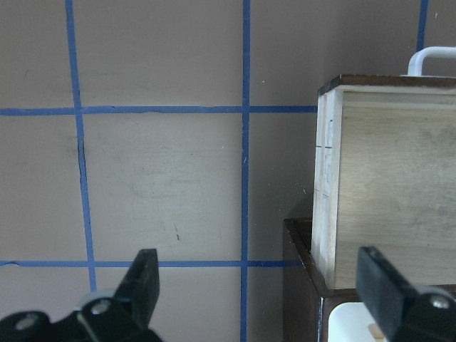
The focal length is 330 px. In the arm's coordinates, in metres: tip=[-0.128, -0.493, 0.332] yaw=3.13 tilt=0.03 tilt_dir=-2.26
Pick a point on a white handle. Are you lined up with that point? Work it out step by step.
White handle: pixel (434, 51)
Going straight down, the gripper lands at: (242, 155)
Error right in the picture ≈ 0.185 m
Error up in the picture ≈ 0.119 m
Picture right, in the arm's axes = (cos(yaw), sin(yaw)) = (cos(3.13), sin(3.13)) = (-1.000, 0.012)
Picture up, in the arm's axes = (-sin(yaw), cos(yaw)) = (-0.012, -1.000)
Move = error right * picture right + error up * picture up = 0.185 * (-1.000, 0.012) + 0.119 * (-0.012, -1.000) = (-0.186, -0.117) m
New position = tip + move = (-0.128, -0.493) + (-0.186, -0.117) = (-0.314, -0.610) m
Length of the move = sqrt((-0.186)^2 + (-0.117)^2) = 0.220 m
Lined up (within 0.02 m)? 0.220 >= 0.02, so no
